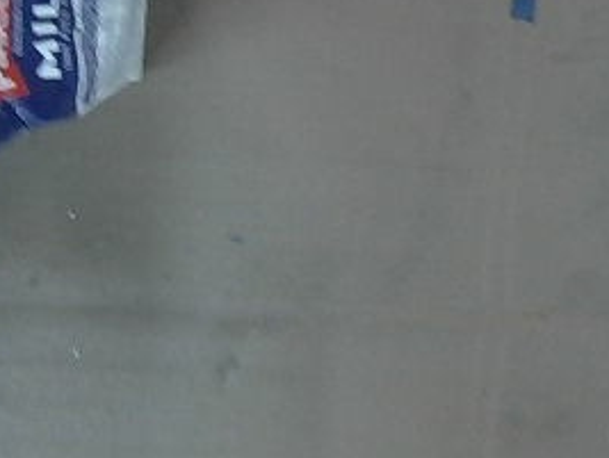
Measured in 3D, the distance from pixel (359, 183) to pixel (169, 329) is 10.8 centimetres.
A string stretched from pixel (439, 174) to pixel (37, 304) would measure 18.7 centimetres.
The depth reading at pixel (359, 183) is 45.9 centimetres.
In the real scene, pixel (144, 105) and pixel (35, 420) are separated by 15.6 centimetres, point to point.
